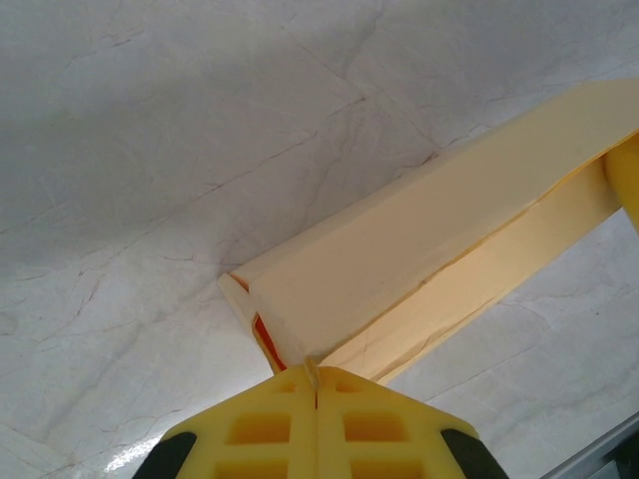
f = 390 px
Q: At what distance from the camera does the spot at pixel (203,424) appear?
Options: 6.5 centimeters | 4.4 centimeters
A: 6.5 centimeters
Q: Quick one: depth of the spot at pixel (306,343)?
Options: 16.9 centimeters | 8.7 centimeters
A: 8.7 centimeters
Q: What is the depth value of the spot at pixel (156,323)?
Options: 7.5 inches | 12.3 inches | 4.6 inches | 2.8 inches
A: 7.5 inches
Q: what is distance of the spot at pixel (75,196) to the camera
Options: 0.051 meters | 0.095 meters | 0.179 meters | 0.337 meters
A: 0.179 meters
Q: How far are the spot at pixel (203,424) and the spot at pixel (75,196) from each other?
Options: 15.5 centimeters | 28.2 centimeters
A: 15.5 centimeters
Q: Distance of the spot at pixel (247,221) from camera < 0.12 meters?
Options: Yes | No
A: No
